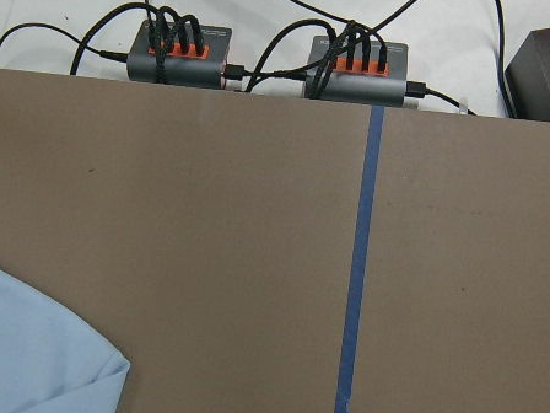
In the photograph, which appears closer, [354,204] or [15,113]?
[354,204]

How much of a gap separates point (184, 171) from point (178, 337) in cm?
12.7

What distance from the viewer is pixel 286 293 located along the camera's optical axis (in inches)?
16.27

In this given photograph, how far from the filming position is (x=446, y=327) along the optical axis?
1.313 ft

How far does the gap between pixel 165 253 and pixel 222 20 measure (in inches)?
11.33

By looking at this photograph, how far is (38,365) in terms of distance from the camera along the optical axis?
40.8 cm

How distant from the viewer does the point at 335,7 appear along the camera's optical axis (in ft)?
1.949

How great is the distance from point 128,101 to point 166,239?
0.120 m

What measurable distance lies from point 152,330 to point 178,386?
0.147 feet

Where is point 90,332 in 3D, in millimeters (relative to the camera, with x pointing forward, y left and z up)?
(409, 134, -91)

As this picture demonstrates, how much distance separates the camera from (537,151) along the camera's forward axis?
17.04 inches

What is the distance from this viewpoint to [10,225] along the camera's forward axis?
1.442 ft

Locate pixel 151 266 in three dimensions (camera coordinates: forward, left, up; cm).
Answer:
(42.5, 9.3, -4.5)

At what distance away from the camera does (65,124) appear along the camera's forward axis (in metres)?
0.461

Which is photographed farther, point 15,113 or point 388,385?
point 15,113

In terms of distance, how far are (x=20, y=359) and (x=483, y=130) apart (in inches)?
15.22

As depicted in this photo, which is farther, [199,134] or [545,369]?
[199,134]

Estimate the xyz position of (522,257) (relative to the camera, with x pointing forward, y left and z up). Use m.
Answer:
(0.411, -0.180, -0.037)

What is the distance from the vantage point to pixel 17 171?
0.452 m

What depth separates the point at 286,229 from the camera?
1.400 ft

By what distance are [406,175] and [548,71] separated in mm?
169
